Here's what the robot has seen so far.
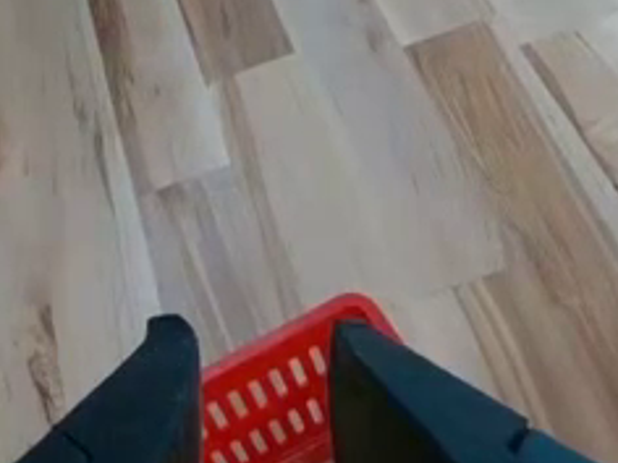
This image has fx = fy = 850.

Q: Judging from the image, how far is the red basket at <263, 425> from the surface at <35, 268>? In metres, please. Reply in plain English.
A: The actual distance between the red basket at <263, 425> and the surface at <35, 268> is close to 0.135 m.
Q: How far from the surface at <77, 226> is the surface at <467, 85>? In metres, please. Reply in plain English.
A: From the surface at <467, 85> to the surface at <77, 226> it is 0.176 m.
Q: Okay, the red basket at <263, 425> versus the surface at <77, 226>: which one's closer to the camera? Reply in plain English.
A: In this photo, of the red basket at <263, 425> and the surface at <77, 226>, the one closer to the camera is the red basket at <263, 425>.
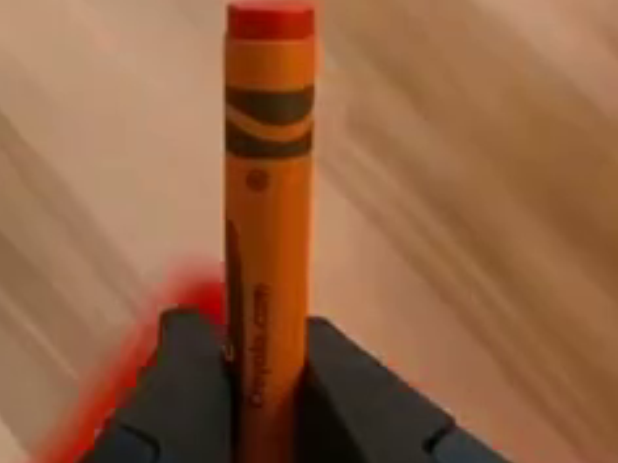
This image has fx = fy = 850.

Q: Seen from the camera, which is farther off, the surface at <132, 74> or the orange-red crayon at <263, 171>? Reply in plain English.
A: Out of the surface at <132, 74> and the orange-red crayon at <263, 171>, the one further from the camera is the surface at <132, 74>.
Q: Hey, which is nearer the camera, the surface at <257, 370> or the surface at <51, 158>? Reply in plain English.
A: Looking at the surface at <257, 370> and the surface at <51, 158>, what sits nearer the lens is the surface at <257, 370>.
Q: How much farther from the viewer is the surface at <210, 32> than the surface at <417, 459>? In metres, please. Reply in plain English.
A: Seen from the camera, the surface at <210, 32> lies further off than the surface at <417, 459> by about 0.161 m.
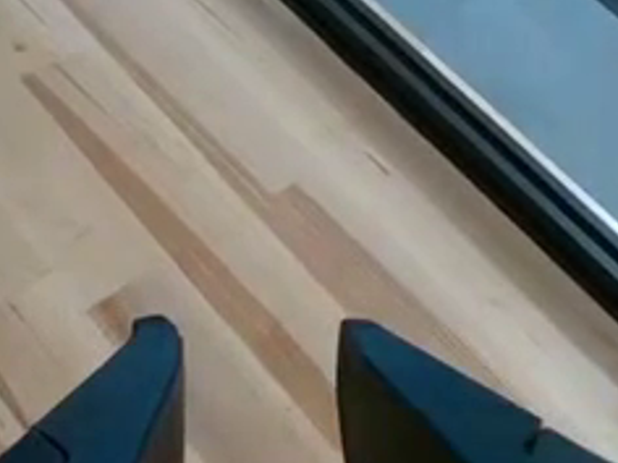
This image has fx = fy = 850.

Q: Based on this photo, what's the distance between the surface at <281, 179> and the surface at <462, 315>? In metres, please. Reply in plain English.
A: A straight line from the surface at <281, 179> to the surface at <462, 315> would be 0.099 m long.
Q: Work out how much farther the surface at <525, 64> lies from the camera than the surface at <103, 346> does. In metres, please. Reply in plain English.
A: Along the viewing axis, the surface at <525, 64> lies beyond the surface at <103, 346> by 1.389 m.
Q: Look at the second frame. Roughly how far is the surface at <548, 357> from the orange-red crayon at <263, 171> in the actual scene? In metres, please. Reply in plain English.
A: The direct distance between the surface at <548, 357> and the orange-red crayon at <263, 171> works out to 0.145 m.
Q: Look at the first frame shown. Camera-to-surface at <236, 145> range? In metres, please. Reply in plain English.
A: The distance between the lens and the surface at <236, 145> is 0.367 m.
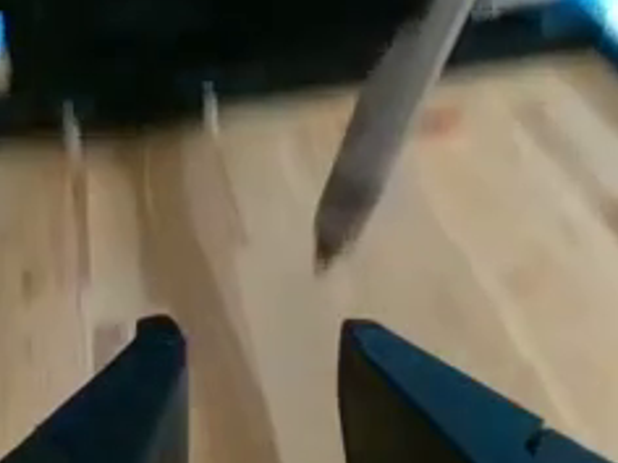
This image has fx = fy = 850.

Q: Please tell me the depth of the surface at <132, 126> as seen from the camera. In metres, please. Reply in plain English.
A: From the viewpoint of this photo, the surface at <132, 126> is 0.650 m away.
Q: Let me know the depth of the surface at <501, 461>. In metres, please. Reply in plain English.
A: From the viewpoint of this photo, the surface at <501, 461> is 0.071 m away.
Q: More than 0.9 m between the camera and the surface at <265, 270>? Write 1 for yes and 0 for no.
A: 0
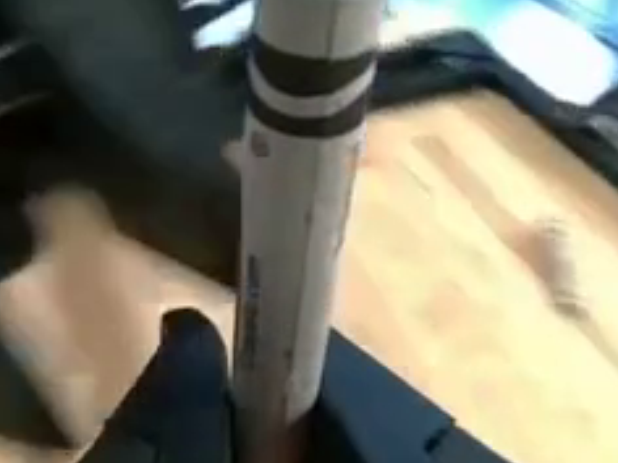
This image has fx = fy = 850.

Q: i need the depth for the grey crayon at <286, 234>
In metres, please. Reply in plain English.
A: The depth of the grey crayon at <286, 234> is 0.069 m.
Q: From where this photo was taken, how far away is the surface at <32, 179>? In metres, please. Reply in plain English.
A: The surface at <32, 179> appears at a camera distance of 0.154 m.
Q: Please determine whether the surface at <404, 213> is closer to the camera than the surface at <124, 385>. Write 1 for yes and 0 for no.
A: 0
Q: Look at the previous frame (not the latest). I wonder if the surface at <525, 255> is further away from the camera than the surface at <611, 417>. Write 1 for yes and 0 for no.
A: 1
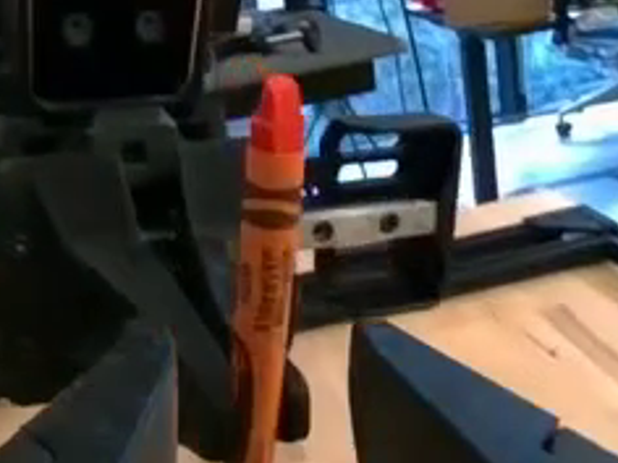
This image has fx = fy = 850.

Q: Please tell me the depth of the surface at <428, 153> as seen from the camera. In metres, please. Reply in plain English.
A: The depth of the surface at <428, 153> is 0.242 m.
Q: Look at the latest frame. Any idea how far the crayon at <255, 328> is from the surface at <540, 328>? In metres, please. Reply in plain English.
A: The estimated distance from the surface at <540, 328> to the crayon at <255, 328> is 0.571 m.
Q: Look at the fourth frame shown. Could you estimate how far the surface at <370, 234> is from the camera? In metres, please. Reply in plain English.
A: The photo places the surface at <370, 234> at a depth of 0.533 m.
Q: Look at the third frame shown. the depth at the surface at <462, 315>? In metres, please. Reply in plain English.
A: The surface at <462, 315> appears at a camera distance of 0.378 m.
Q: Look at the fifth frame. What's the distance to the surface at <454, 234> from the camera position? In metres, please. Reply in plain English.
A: From where the picture was taken, the surface at <454, 234> is about 0.563 m away.
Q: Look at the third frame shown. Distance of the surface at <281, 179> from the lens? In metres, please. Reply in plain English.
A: The distance from the camera to the surface at <281, 179> is 0.389 m.
